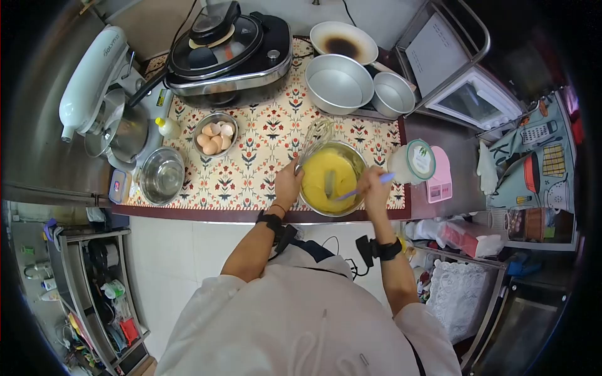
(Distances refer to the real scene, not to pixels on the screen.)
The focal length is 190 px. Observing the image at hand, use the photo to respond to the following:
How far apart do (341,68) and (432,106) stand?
1.220ft

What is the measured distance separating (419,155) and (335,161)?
26.6cm

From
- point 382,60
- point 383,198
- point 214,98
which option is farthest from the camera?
point 382,60

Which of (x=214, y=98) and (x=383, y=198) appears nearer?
(x=383, y=198)

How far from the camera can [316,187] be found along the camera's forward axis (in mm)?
549

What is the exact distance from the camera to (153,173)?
51.6 cm

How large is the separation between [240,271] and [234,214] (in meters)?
0.279

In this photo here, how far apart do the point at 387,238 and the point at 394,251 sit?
3.1cm

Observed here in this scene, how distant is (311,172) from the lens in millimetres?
574

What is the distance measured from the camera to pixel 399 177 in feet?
1.997

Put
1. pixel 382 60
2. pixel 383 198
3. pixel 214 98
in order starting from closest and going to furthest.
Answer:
1. pixel 383 198
2. pixel 214 98
3. pixel 382 60

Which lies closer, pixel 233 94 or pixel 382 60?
pixel 233 94

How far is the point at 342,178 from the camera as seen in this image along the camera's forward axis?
1.911 feet

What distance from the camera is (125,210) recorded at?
0.518m

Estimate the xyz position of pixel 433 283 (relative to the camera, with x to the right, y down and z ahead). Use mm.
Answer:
(913, 640, 921)

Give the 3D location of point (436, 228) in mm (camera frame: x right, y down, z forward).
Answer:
(933, 277, 1019)

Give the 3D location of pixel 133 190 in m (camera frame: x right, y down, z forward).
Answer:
(-0.604, 0.010, 0.521)

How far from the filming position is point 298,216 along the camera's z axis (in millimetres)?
590

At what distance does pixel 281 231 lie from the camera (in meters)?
0.429

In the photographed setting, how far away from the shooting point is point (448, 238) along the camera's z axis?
904 mm

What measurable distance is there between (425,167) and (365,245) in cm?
32.1

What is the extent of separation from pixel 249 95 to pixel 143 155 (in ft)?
1.449
